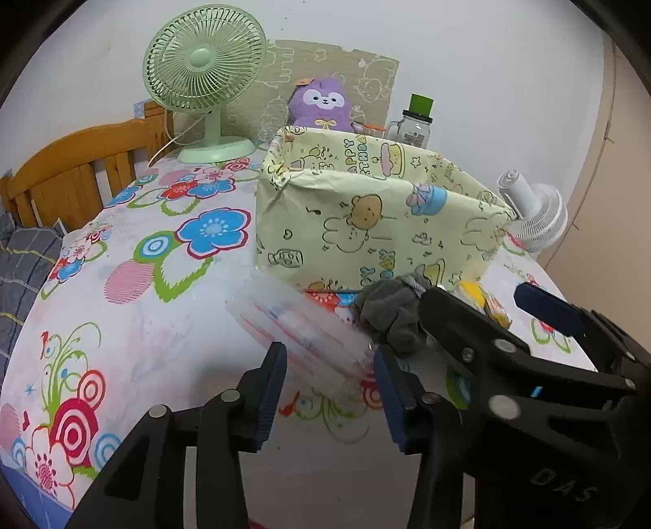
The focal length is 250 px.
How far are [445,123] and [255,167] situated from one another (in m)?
0.57

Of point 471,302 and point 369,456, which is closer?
point 369,456

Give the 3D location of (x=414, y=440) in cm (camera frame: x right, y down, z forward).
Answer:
(2.6, 4.7, 6.2)

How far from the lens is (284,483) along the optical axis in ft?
0.32

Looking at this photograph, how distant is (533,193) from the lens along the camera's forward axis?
561 millimetres

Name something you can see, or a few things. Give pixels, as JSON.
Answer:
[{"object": "clear plastic packet", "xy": [301, 330]}]

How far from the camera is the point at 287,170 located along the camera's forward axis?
0.399 feet

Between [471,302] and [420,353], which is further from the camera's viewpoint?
[420,353]

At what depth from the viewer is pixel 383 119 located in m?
0.55

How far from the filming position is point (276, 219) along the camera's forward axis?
0.14 meters

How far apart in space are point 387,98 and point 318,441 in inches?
27.90

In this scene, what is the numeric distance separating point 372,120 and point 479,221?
55.1cm

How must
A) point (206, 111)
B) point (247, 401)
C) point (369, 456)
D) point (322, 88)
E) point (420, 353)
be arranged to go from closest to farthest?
point (247, 401) → point (369, 456) → point (420, 353) → point (206, 111) → point (322, 88)

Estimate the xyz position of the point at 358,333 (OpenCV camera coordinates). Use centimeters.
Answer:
(2.1, 3.5, 17.5)

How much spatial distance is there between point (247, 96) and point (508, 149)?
852mm

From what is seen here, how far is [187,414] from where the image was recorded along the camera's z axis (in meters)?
0.07

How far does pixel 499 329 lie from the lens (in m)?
0.07

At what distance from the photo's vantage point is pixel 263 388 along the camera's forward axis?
0.08m
